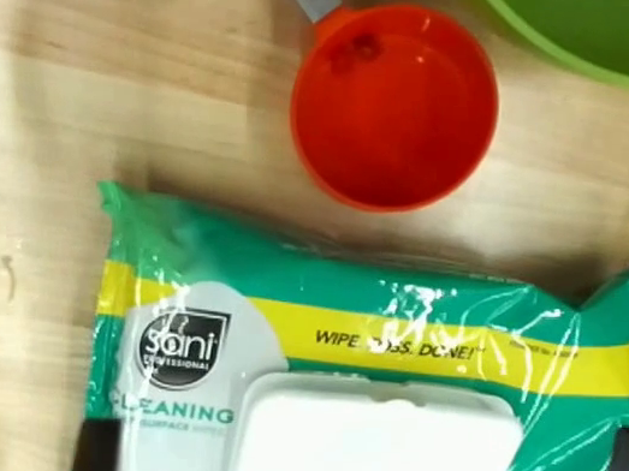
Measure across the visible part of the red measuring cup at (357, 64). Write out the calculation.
Physical size ≈ 6.3 cm
Opposite edges: (296, 79), (471, 38)
Size in pixels = sqrt((471 - 296)^2 + (79 - 38)^2) = 180 px
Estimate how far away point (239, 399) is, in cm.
35.0
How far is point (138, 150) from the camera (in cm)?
35.9
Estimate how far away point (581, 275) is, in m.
0.382
